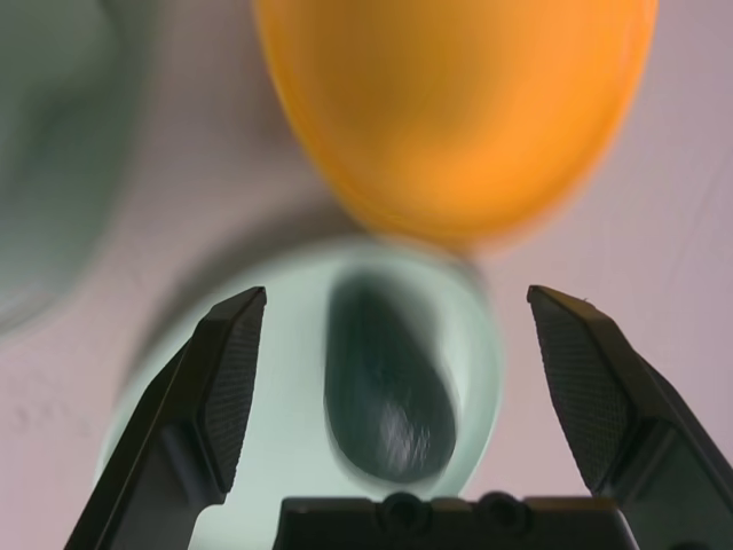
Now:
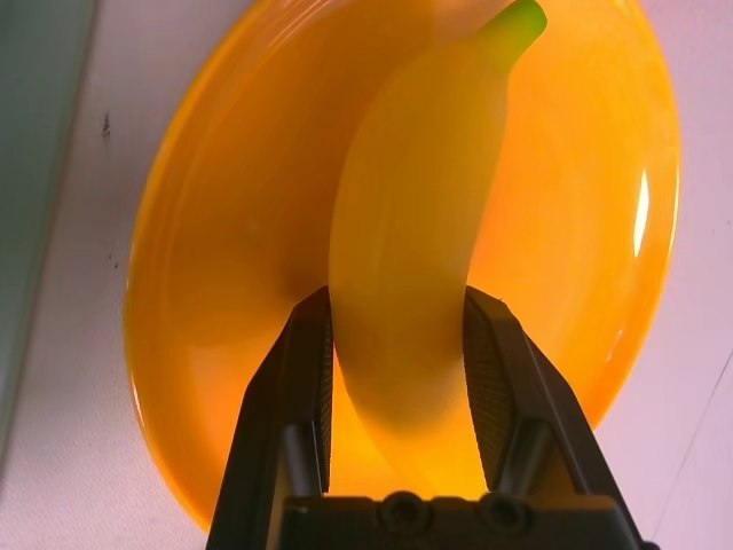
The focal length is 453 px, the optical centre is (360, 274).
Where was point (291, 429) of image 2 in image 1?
on the gripper
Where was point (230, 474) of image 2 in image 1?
on the gripper
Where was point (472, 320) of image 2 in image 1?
on the gripper
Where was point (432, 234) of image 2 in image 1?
out of view
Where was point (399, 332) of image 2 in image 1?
out of view
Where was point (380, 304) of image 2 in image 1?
out of view
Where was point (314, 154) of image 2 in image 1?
out of view
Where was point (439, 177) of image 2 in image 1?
out of view
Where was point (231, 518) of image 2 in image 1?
on the gripper
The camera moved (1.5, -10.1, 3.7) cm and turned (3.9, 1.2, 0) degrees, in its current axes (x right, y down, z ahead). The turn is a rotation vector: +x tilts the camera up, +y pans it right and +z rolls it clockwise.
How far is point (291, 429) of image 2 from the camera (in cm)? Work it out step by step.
In image 1: it moves with the camera, so can't triangulate
Depth ≈ 7.7 cm
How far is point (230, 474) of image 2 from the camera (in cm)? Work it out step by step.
In image 1: it moves with the camera, so can't triangulate
Depth ≈ 6.9 cm
